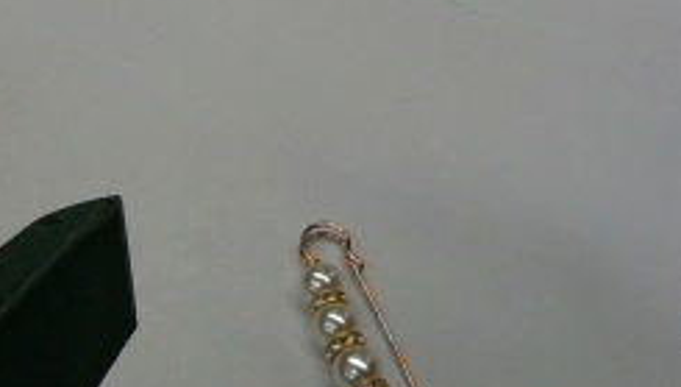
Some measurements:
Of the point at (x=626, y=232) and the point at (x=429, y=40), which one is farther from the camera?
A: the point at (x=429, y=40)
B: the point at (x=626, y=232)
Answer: A
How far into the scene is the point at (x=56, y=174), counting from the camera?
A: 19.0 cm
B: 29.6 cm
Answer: A
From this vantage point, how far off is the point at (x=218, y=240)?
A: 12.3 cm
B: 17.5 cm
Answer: B
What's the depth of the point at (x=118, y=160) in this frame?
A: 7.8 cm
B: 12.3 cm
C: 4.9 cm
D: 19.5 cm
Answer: D
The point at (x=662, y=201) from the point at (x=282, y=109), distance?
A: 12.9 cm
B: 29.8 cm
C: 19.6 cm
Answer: A
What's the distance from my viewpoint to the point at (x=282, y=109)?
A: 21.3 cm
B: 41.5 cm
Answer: A
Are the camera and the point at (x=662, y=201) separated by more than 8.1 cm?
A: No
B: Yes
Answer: B
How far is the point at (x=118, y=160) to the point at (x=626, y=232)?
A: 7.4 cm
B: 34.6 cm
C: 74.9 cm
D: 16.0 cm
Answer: D
